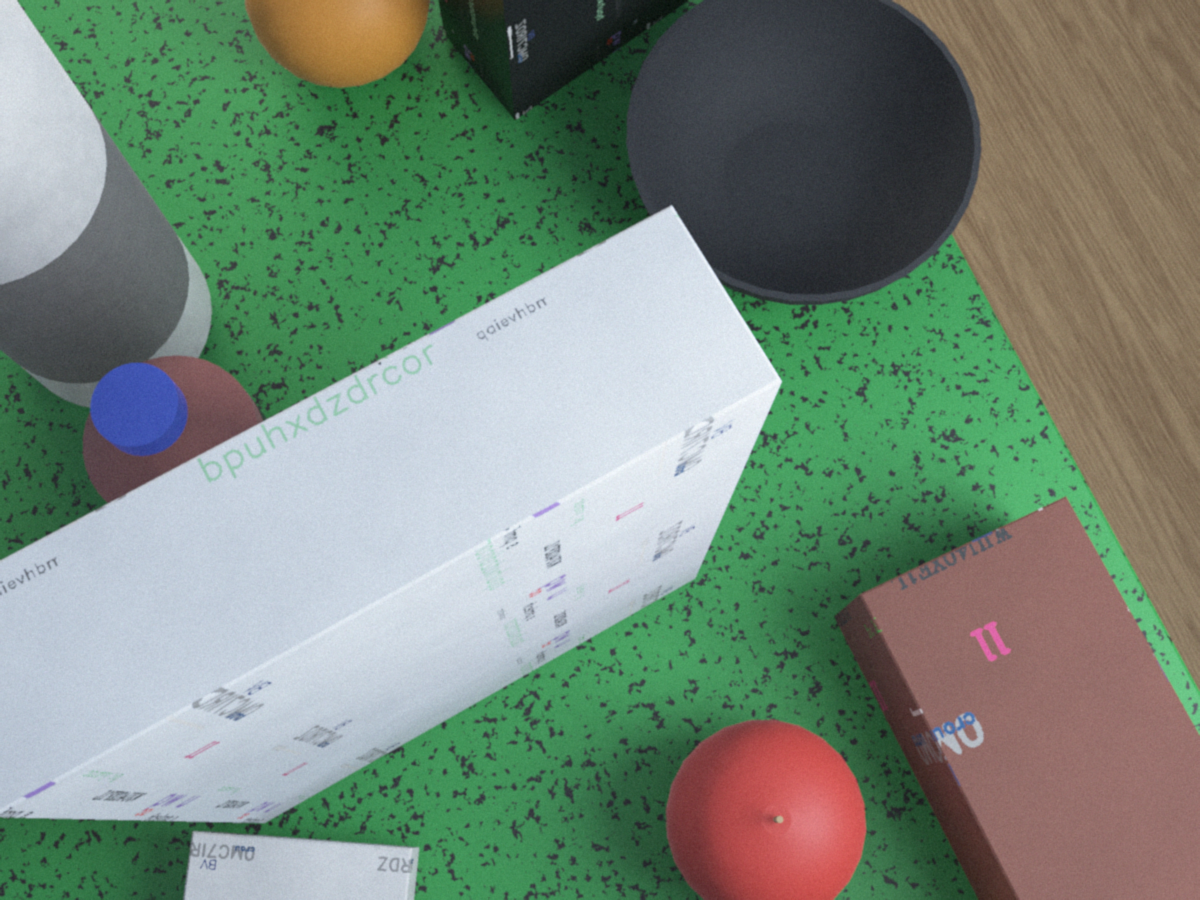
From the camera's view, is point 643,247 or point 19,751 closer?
point 19,751

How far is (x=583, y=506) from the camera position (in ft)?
1.24

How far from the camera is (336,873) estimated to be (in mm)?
596

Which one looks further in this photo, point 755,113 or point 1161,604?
point 1161,604

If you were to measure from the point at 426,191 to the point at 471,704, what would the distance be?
0.24 m

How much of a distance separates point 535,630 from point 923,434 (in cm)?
22.9

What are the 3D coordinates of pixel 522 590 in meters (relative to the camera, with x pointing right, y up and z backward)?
(-0.023, -0.042, -0.443)

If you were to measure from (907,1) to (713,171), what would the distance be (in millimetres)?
941

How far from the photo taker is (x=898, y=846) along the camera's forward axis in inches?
24.73

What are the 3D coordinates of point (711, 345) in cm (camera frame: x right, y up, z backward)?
(2.7, 2.6, -36.8)

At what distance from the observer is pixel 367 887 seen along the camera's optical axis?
0.59 m

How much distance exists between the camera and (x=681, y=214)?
679 millimetres

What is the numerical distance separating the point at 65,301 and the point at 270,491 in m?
0.24

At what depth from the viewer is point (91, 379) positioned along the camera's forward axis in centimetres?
62.9

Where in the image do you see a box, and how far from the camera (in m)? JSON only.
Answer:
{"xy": [382, 547], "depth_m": 0.355}

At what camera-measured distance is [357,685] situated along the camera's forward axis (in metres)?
0.44

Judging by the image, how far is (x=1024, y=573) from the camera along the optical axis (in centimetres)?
59.2

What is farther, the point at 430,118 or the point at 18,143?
the point at 430,118
